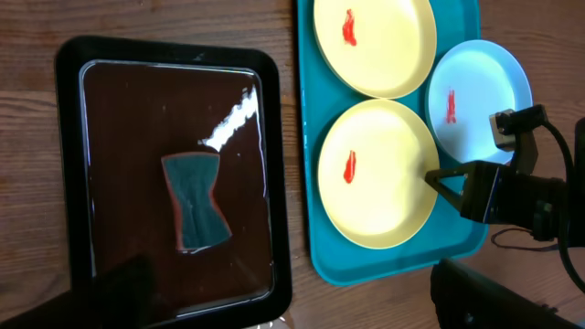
Between the green sponge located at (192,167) and the pale yellow-green plate located at (378,206), which sits closer to the tool tip? The green sponge.
